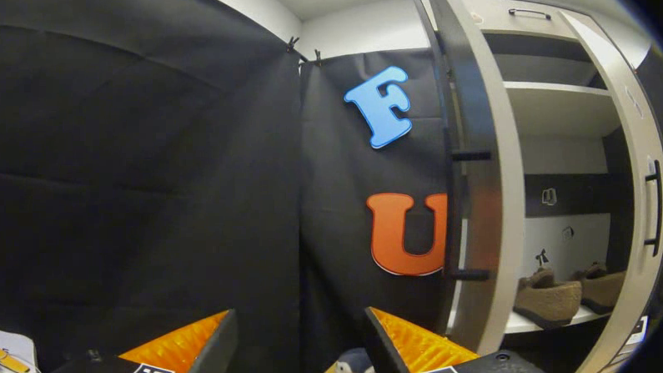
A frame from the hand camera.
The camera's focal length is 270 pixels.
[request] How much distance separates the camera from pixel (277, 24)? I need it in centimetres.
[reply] 140.2 cm
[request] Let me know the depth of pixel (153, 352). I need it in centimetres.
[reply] 7.2 cm
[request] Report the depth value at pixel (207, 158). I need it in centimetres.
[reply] 59.3 cm
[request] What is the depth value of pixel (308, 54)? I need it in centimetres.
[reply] 105.0 cm
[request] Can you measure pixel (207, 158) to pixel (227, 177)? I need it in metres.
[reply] 0.078 m
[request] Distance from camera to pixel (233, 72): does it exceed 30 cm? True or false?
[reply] true
